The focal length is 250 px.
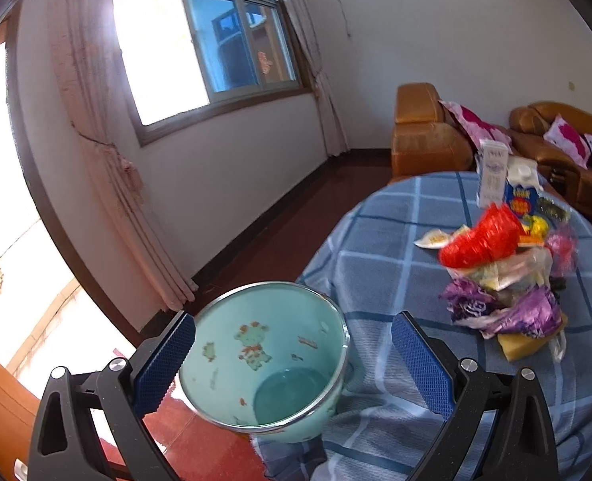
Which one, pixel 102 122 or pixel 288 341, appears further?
pixel 102 122

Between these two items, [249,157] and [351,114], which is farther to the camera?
[351,114]

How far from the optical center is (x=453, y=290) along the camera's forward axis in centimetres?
21.0

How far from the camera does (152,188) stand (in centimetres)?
102.0

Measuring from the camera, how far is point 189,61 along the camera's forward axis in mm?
1085

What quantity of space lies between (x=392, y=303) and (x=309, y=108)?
91.39 inches

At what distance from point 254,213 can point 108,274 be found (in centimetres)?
105.8

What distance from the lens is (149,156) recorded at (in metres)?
0.97

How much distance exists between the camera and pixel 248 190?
161.5 cm

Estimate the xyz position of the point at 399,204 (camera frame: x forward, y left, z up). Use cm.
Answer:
(44.6, -20.1, 7.1)

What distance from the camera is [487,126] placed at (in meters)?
1.23

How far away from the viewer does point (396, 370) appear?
193mm

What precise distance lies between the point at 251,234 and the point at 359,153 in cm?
170.0

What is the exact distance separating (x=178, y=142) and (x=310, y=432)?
130.6 centimetres

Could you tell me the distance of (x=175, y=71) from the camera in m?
1.03

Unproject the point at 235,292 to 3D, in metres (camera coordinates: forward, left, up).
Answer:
(0.356, 0.090, -0.078)

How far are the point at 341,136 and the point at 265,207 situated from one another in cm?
133.0

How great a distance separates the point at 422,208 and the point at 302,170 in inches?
73.39

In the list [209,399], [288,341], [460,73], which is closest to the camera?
[209,399]

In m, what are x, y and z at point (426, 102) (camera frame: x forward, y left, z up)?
(1.140, -0.774, 0.820)

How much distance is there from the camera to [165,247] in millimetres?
988

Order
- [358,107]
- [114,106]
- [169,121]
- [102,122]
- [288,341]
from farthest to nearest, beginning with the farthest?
[358,107] > [169,121] > [114,106] > [102,122] > [288,341]

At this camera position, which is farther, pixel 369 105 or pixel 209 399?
pixel 369 105
